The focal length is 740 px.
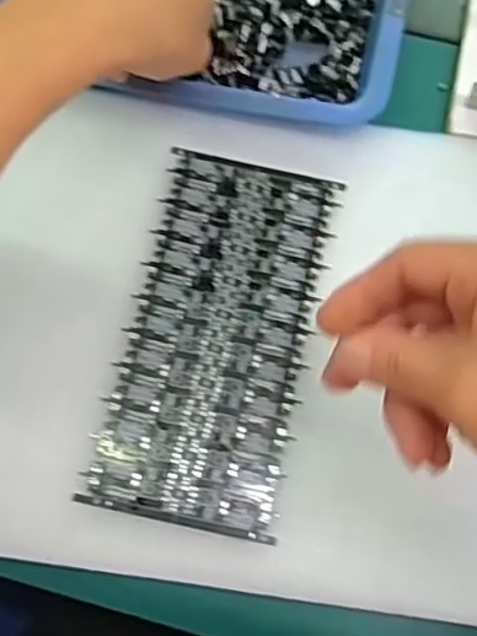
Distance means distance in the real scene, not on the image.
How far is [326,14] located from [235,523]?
259 millimetres

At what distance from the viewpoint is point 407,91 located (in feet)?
1.25

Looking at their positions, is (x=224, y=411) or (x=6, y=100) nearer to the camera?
(x=6, y=100)

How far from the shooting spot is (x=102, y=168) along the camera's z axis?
1.135 feet

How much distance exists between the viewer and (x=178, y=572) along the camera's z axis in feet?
0.98

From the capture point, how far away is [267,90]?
36.6cm

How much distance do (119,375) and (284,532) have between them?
95mm

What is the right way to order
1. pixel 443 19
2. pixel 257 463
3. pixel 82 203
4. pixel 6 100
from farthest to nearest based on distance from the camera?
1. pixel 443 19
2. pixel 82 203
3. pixel 257 463
4. pixel 6 100

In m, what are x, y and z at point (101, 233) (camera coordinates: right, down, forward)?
(-0.061, -0.038, 0.336)

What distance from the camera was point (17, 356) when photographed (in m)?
0.32

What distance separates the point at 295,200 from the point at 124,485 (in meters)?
0.15

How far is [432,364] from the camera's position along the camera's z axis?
0.676 ft

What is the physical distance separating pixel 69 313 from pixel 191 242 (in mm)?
62

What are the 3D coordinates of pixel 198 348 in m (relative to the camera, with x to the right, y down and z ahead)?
(-0.017, 0.013, 0.322)

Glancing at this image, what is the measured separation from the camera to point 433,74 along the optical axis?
0.38m

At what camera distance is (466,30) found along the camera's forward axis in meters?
0.38

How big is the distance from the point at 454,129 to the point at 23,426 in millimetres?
245

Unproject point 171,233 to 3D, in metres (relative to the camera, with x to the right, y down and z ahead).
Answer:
(-0.030, -0.038, 0.337)

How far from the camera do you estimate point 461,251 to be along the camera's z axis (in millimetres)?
208

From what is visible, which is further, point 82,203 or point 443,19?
point 443,19

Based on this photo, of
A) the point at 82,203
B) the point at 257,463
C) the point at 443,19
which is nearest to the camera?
the point at 257,463

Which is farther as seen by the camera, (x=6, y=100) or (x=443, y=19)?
(x=443, y=19)

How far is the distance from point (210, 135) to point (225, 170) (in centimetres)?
2.1
